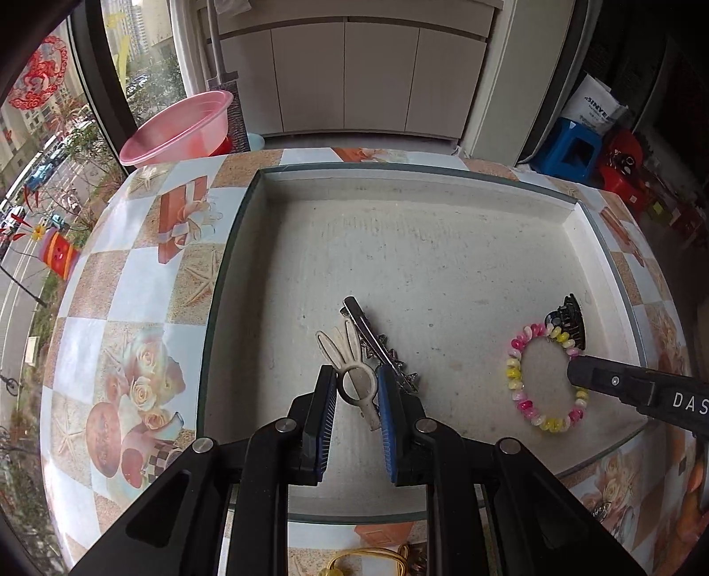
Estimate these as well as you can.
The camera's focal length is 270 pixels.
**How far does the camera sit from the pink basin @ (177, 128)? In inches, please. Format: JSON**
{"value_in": 26.2}

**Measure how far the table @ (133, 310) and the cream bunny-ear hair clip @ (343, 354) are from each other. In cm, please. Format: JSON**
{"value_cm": 15.9}

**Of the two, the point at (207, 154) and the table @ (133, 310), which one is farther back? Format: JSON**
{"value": "point at (207, 154)"}

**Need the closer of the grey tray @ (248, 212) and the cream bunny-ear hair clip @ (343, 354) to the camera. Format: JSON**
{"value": "cream bunny-ear hair clip"}

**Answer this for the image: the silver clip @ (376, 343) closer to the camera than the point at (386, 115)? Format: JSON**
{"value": true}

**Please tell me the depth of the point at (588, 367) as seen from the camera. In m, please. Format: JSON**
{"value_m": 0.117}

